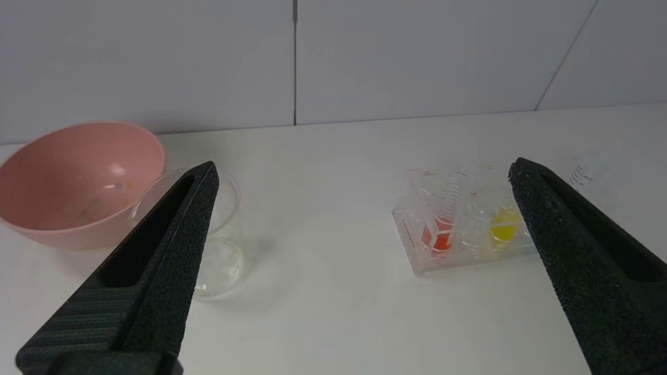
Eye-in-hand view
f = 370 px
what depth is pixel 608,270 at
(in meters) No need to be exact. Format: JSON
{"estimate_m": 0.07}
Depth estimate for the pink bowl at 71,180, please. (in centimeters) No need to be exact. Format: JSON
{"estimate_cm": 40}
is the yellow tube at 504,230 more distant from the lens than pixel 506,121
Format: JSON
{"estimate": false}
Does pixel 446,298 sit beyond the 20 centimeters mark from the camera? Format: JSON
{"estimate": true}
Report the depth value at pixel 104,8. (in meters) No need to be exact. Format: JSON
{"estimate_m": 0.37}
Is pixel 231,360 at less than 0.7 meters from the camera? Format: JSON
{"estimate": true}
